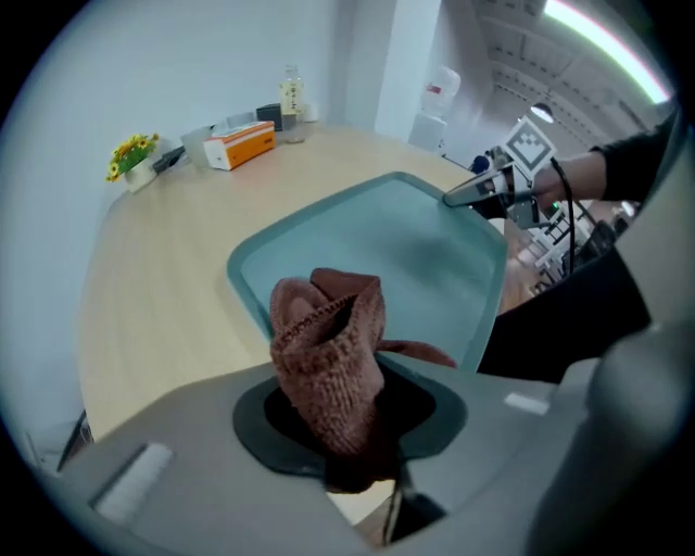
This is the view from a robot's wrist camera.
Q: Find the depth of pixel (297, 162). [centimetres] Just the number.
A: 30.5
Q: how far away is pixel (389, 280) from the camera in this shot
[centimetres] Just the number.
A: 16.3
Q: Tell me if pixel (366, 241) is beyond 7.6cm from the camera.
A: yes
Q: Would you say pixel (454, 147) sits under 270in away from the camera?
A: yes
